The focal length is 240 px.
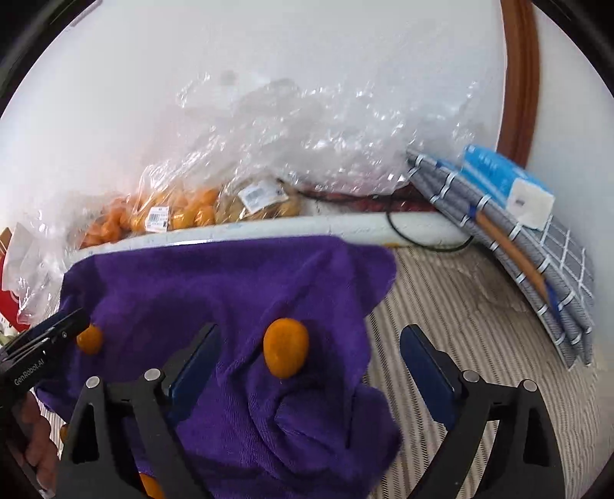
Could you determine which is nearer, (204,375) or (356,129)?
(204,375)

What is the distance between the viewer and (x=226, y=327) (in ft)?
0.604

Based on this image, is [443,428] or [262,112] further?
[262,112]

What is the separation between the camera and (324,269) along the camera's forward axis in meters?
0.195

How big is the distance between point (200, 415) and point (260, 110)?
1.168 ft

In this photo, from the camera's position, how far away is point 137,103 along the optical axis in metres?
0.241

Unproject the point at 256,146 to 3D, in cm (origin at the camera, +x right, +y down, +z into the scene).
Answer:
(-7.2, -15.2, 28.3)

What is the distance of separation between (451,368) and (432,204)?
22.1 centimetres

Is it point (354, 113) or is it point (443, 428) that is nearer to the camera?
point (443, 428)

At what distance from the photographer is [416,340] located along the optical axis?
3.55 inches

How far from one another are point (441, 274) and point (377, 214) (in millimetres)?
94

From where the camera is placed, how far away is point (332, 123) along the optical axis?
272 mm

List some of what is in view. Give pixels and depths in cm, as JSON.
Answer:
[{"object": "blue-white box", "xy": [506, 184], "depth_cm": 19.9}, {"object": "striped cover", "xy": [460, 326], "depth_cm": 17.5}, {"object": "oval orange fruit", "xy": [285, 347], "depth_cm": 14.6}]

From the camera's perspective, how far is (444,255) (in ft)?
0.779

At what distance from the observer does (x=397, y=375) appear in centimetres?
15.4

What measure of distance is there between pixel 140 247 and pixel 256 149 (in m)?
0.192

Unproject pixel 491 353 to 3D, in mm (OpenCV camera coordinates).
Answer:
(157, 81, 151)

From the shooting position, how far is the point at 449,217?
0.221m
